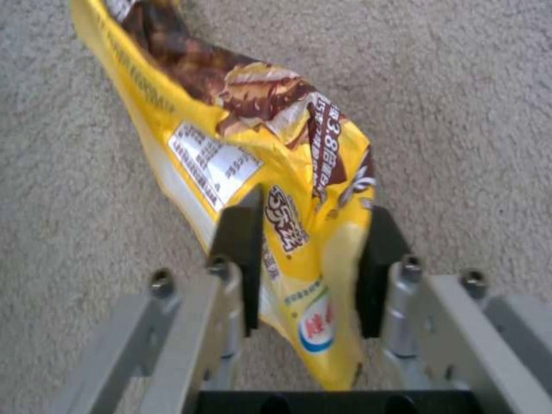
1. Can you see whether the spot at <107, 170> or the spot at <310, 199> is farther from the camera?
The spot at <107, 170>
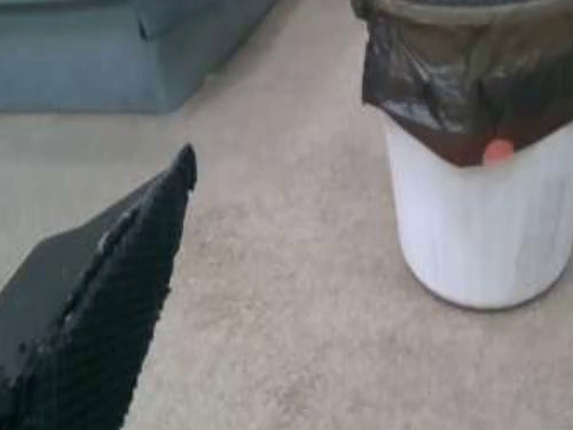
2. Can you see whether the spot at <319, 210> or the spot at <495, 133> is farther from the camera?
The spot at <319, 210>
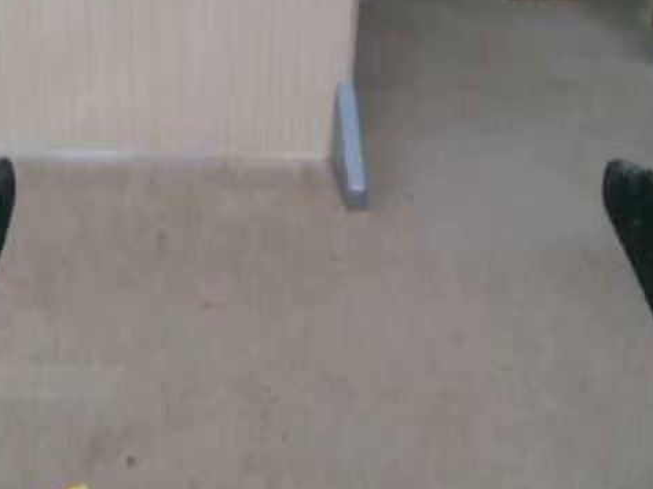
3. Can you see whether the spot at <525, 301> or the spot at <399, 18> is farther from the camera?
The spot at <399, 18>
